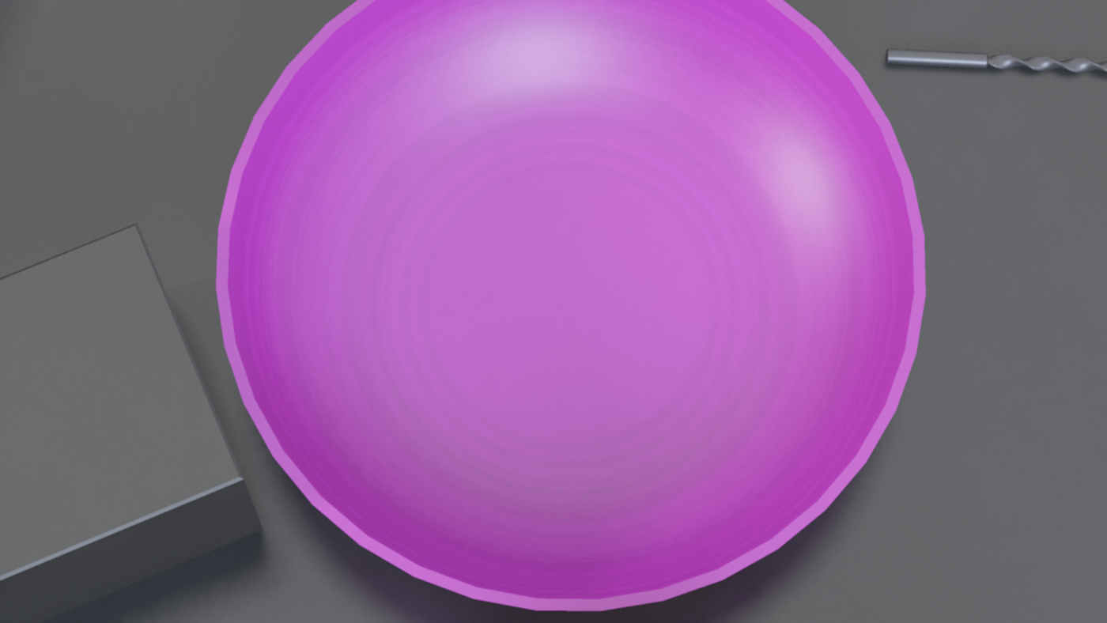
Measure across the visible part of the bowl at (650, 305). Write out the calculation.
Real size ~ 18.3 cm
Opposite edges: (219, 305), (923, 305)
Size in the image = 923 - 219 = 704 px
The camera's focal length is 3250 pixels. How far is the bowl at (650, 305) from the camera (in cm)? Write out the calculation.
Distance from the camera = focal length * real size / size in the image = 3250 * 18.3 / 704 = 84.5 cm
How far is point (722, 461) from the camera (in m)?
0.868
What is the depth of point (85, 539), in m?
0.809
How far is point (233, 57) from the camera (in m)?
0.910
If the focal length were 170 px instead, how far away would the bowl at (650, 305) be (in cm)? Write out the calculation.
Distance from the camera = focal length * real size / size in the image = 170 * 18.3 / 704 = 4.4 cm
